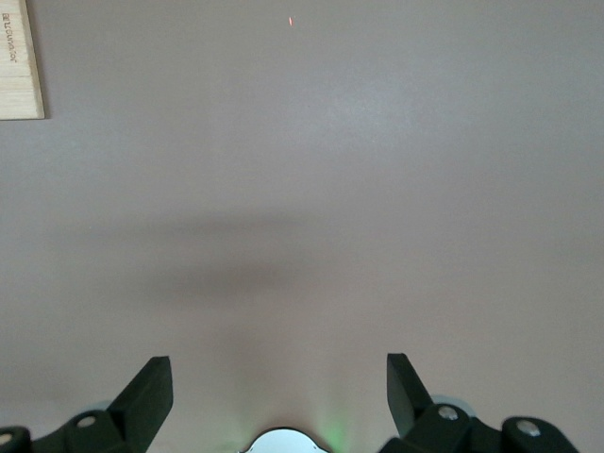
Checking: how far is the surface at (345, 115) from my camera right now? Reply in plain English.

About 600 mm from the camera.

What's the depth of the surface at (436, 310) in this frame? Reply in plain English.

Maybe 669 mm.

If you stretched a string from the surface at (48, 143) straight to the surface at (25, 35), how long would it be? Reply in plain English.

Roughly 167 mm in a straight line.

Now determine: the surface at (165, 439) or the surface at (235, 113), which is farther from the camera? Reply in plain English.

My answer is the surface at (165, 439).

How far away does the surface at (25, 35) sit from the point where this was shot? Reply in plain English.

Looks like 574 mm.

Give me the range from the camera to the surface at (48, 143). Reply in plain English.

Its depth is about 613 mm.

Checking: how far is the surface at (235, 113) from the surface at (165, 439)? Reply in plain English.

roughly 652 mm

